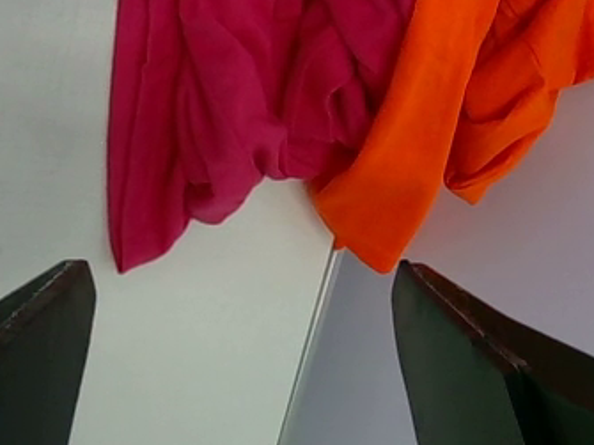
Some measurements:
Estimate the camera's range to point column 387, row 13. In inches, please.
around 12.0 in
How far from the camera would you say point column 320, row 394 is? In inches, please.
around 20.1 in
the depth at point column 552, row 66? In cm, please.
around 35.8 cm
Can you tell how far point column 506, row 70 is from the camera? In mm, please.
around 351 mm
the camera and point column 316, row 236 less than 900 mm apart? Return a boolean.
true
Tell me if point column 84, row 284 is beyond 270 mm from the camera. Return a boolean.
false
